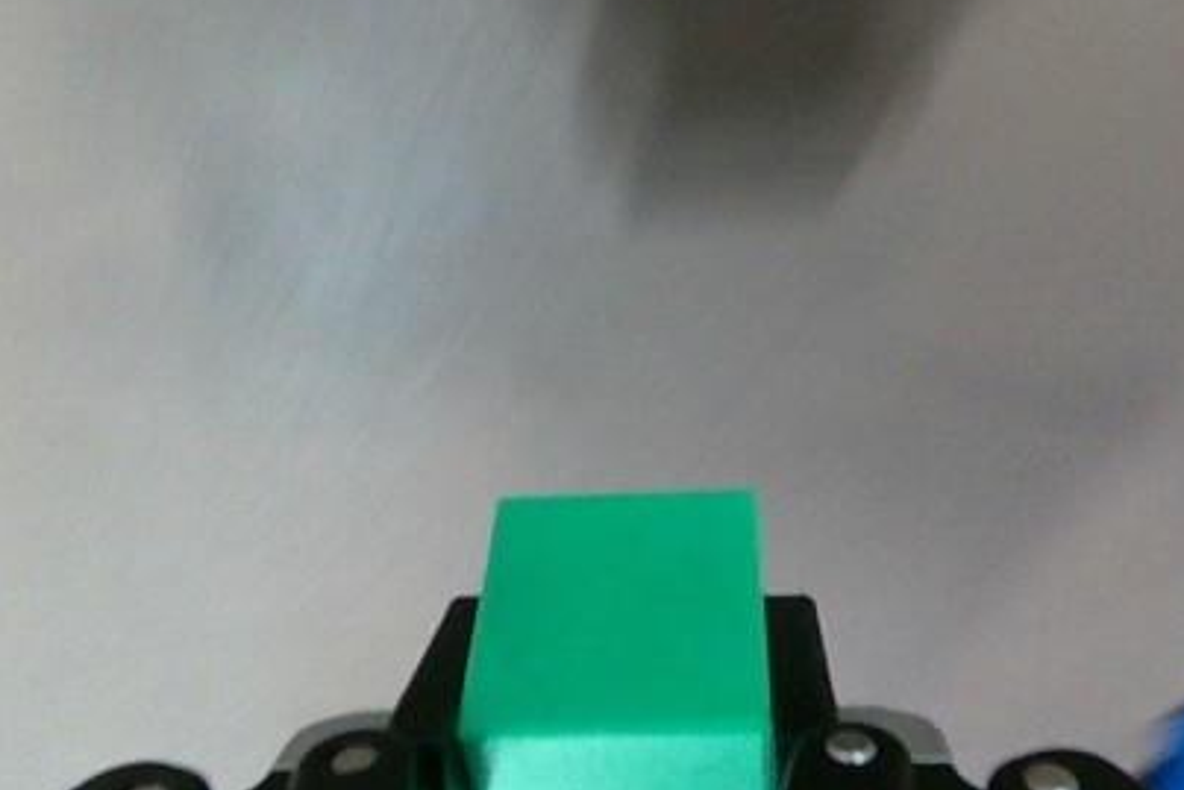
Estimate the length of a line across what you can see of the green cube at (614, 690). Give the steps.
Physical span ~ 3.3 cm
Endpoints: (461, 694), (767, 688)
Span in the image = sqrt((767 - 461)**2 + (694 - 688)**2) = 306 px
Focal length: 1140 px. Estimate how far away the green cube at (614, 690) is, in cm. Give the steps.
Distance from the camera = focal length * physical span / span in the image = 1140 * 3.3 / 306 = 12.3 cm
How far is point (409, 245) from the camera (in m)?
0.211
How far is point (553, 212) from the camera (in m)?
0.208
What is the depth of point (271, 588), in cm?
28.1
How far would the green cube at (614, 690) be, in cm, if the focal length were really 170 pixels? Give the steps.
Distance from the camera = focal length * physical span / span in the image = 170 * 3.3 / 306 = 1.8 cm
